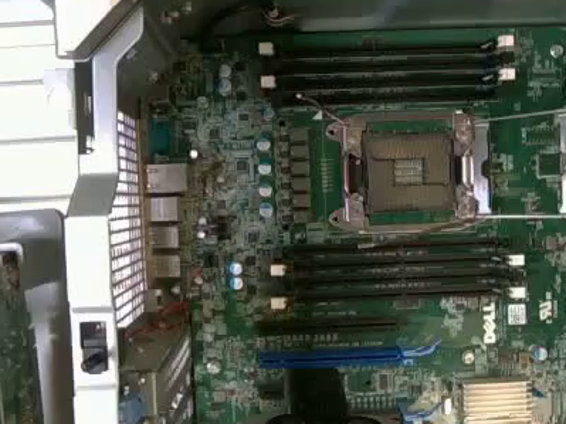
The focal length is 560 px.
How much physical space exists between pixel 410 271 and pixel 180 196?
153 millimetres

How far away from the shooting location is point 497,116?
0.360 metres

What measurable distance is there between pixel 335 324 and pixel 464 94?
168 mm

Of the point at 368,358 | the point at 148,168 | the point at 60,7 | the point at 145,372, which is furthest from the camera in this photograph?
the point at 368,358

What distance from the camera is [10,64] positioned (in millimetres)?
379

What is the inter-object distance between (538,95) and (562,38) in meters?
0.040

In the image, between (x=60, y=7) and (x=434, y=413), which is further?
(x=434, y=413)

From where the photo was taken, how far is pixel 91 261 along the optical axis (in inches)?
8.13

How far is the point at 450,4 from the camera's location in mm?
323

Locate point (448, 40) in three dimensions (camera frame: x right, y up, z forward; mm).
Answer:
(106, 110, 359)

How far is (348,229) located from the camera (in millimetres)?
360

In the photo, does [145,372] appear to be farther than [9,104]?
No

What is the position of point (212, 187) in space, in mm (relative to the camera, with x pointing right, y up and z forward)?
(-46, 15, 357)

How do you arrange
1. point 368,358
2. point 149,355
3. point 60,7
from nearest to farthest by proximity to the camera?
point 60,7
point 149,355
point 368,358

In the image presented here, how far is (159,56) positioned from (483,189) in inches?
8.35

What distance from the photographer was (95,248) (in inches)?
8.12

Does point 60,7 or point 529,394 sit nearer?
point 60,7

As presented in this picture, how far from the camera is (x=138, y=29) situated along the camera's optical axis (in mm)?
224

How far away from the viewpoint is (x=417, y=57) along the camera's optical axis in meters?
0.358

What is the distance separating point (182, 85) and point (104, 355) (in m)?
0.201

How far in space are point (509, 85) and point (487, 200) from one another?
0.075 metres

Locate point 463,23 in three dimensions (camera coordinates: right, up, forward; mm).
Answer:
(113, 119, 353)

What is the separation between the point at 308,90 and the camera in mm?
357
